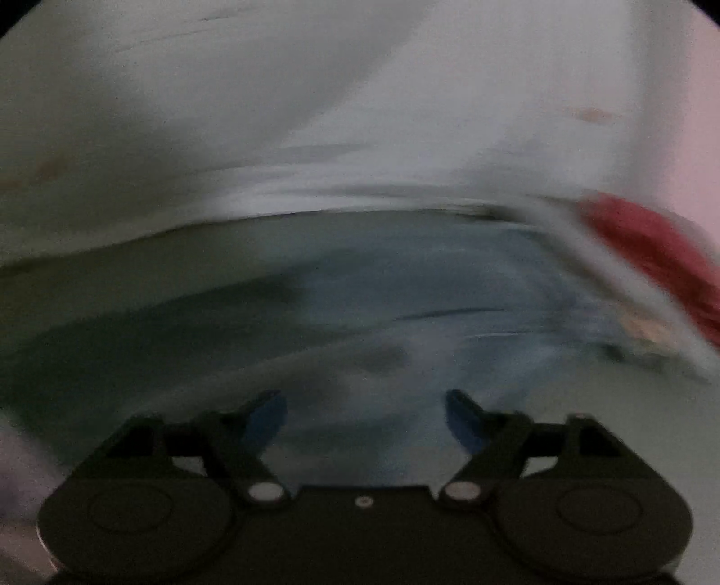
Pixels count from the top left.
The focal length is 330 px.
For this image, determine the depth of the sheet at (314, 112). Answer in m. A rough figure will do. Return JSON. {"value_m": 0.32}
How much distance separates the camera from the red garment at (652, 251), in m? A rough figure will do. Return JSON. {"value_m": 0.28}
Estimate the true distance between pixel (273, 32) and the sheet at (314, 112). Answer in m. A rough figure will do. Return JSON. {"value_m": 0.11}
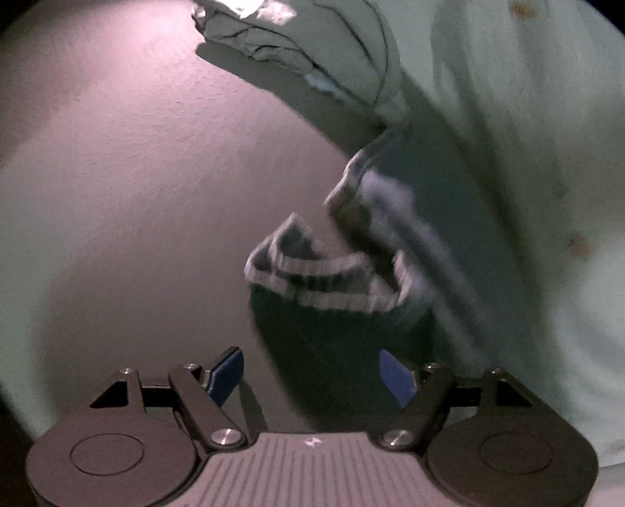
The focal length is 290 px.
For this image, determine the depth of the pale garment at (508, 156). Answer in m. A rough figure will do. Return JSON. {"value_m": 0.47}
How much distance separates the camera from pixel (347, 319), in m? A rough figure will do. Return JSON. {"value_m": 0.19}
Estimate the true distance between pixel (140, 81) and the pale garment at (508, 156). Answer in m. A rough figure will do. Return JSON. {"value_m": 0.63}
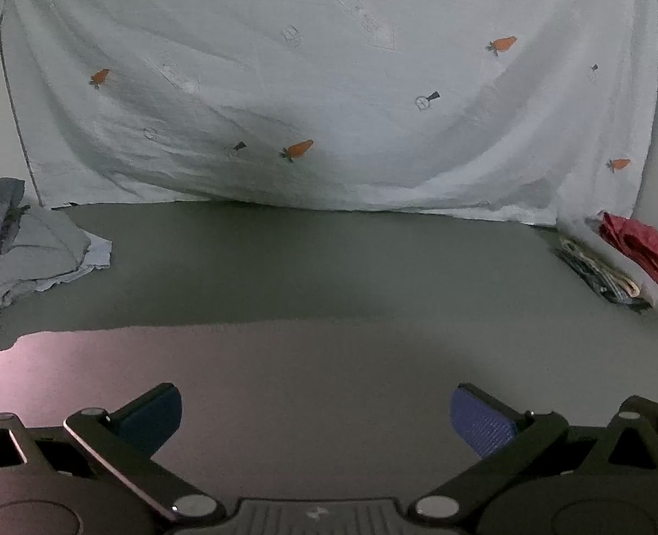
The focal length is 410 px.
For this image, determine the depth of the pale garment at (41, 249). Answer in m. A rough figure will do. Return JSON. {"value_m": 0.58}
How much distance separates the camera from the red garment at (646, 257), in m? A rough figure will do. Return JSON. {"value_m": 0.67}
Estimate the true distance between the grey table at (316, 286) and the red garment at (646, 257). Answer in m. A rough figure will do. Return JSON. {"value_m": 0.69}
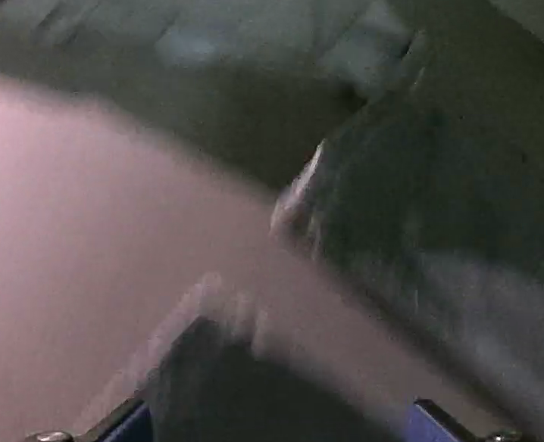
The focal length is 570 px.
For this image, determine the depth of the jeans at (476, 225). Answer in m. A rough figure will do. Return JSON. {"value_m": 0.30}
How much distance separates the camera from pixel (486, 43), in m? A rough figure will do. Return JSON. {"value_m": 0.44}
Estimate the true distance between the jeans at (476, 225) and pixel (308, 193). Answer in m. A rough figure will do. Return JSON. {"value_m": 0.10}
